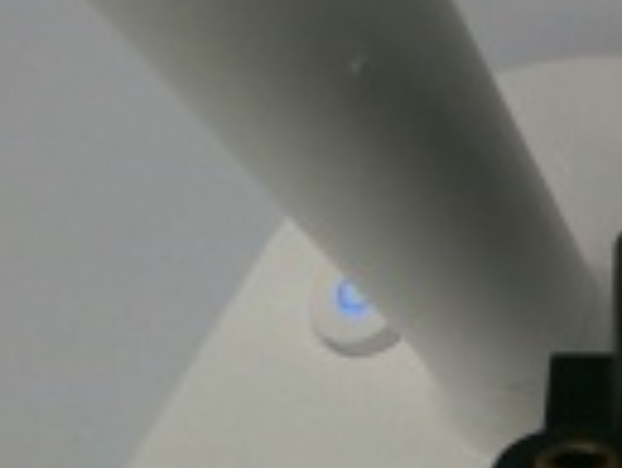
**Which sits closer to the camera, the spot at <378, 132> or the spot at <7, 253>, in this frame?
A. the spot at <7, 253> B. the spot at <378, 132>**
B

**Need depth of the spot at <465, 431> from the camera.
A. 5.2 inches B. 8.4 inches**
A

**I want to know how far the spot at <185, 65> is from the camera.
A. 1.4 inches B. 6.6 inches C. 3.0 inches**
C

**Could you estimate how far the spot at <407, 229> is from the camera?
A. 3.7 inches B. 8.0 inches C. 17.4 inches D. 38.0 inches**
A

**Camera-to-spot at <537, 335> range?
A. 2.0 inches B. 6.1 inches C. 3.5 inches D. 1.2 inches**
C

**What's the z-distance of the spot at <595, 248> from the camera?
A. 1.7 inches B. 5.4 inches C. 0.9 inches D. 3.0 inches**
B

**From the spot at <537, 335>, how far is the spot at <407, 229>?
A. 1.2 inches B. 0.6 inches**
B

